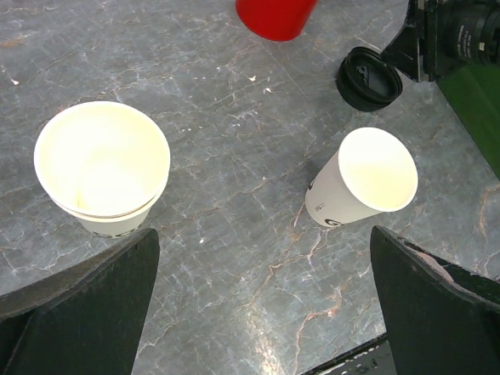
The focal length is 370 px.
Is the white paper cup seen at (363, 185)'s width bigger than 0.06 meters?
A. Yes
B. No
A.
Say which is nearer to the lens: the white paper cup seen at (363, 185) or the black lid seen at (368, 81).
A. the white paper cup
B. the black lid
A.
